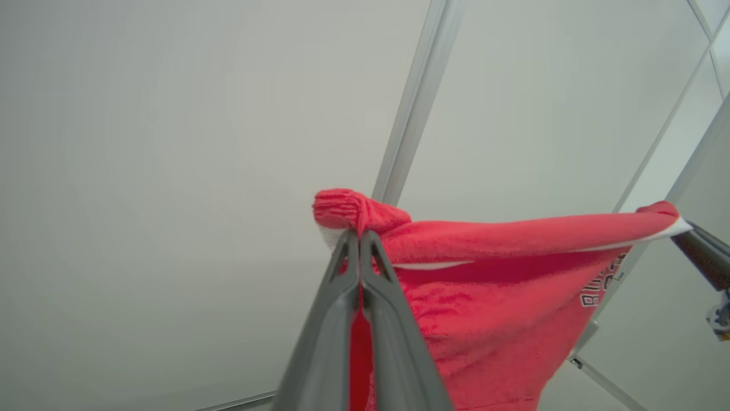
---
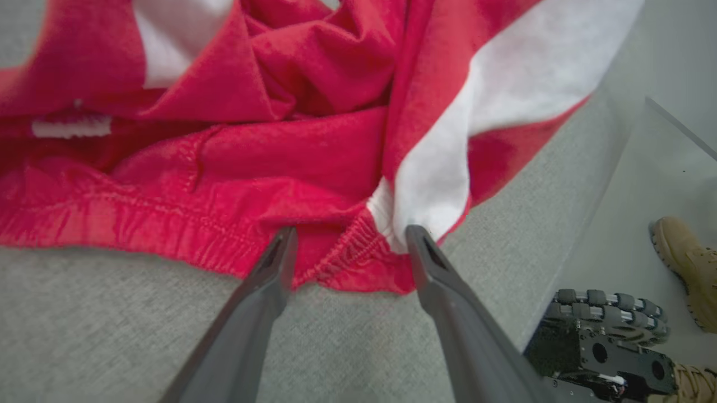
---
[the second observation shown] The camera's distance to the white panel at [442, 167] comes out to 101 millimetres.
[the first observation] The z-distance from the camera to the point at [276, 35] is 317 millimetres.
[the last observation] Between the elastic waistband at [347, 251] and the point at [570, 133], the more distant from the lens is the point at [570, 133].
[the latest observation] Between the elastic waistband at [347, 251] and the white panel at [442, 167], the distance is 48 millimetres.
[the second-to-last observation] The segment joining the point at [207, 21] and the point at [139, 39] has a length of 69 millimetres.
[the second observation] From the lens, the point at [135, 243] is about 91 millimetres away.
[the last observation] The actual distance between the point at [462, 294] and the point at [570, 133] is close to 199 millimetres.
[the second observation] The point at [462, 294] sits 72 millimetres from the camera.
